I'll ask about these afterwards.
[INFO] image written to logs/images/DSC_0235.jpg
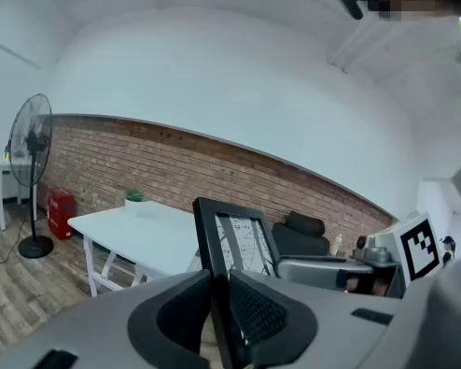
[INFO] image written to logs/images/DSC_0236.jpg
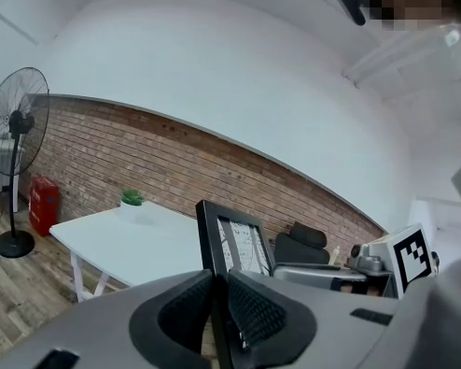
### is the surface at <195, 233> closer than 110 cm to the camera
yes

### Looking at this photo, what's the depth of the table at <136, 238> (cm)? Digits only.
48.9

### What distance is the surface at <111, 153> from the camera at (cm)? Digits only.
97.0

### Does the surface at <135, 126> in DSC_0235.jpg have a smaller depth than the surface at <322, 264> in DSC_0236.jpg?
no

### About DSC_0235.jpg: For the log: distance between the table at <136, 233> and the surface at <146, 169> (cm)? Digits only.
79.2

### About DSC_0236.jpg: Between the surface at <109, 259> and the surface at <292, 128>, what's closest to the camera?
surface at <109, 259>

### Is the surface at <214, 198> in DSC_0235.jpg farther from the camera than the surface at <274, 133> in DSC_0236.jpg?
yes

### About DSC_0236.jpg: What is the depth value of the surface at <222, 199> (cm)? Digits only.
113.5

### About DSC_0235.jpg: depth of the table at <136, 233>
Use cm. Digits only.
56.1

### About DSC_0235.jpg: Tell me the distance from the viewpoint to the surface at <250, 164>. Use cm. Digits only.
124.8

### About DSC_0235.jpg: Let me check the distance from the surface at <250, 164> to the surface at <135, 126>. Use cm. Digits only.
116.5

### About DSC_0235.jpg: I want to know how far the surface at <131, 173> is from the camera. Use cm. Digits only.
115.8

